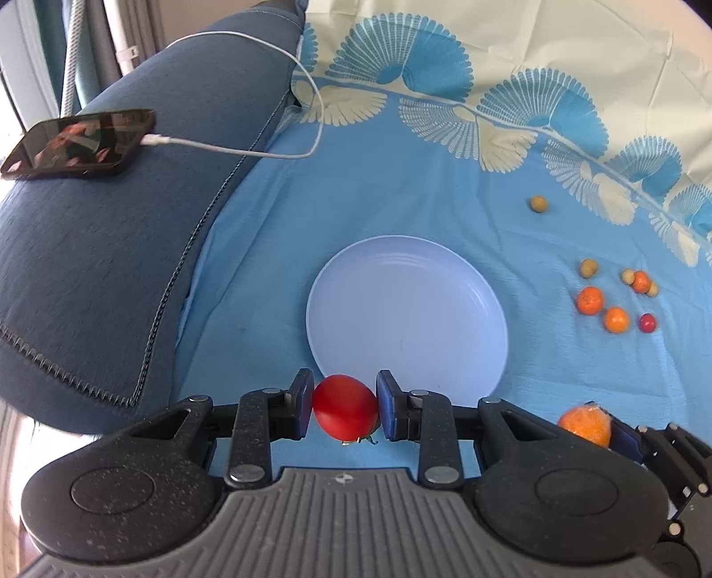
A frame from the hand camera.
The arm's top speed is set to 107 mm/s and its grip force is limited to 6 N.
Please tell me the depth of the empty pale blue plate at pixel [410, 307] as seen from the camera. 325 millimetres
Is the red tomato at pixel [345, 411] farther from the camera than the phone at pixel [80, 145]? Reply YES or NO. NO
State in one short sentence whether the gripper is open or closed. The gripper is closed around a round red object.
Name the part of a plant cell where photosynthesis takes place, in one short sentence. Photosynthesis takes place in the chloroplasts.
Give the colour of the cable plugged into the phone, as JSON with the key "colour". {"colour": "white"}
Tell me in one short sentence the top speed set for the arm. The arm's top speed is set to 107 mm/s.
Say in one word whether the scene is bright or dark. Bright
